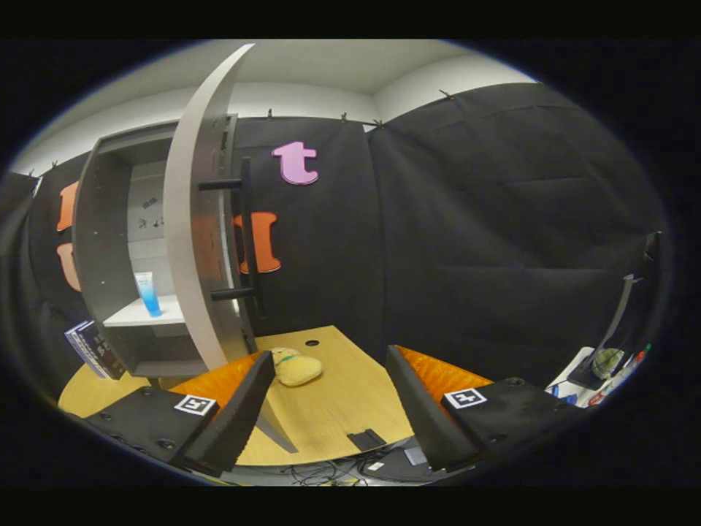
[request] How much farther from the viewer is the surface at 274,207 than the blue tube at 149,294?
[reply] 689mm
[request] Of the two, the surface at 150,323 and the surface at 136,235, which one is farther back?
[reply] The surface at 136,235
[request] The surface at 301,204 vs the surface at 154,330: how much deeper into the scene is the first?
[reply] 487mm
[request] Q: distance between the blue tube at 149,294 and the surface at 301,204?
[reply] 875mm
